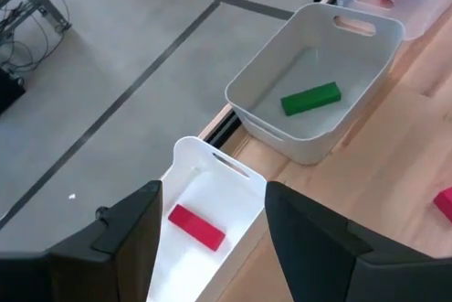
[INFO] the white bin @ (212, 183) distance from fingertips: 30.5 cm
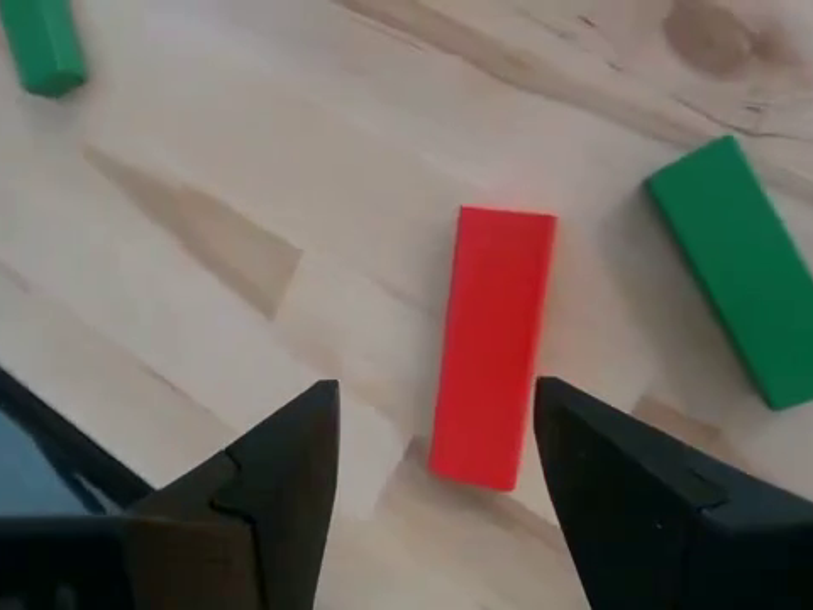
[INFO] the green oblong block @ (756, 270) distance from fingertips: 10.3 cm
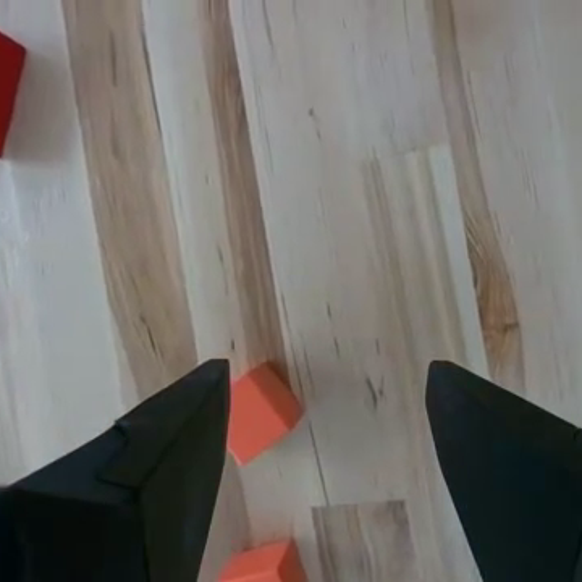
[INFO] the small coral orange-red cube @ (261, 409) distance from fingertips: 11.1 cm
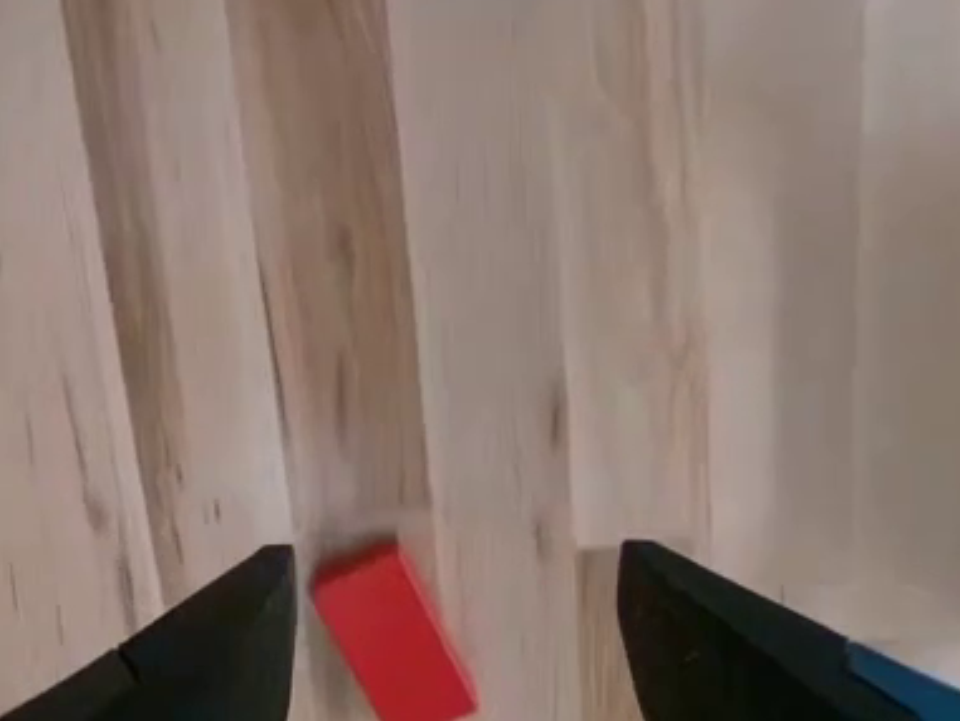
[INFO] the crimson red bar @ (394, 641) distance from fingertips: 14.7 cm
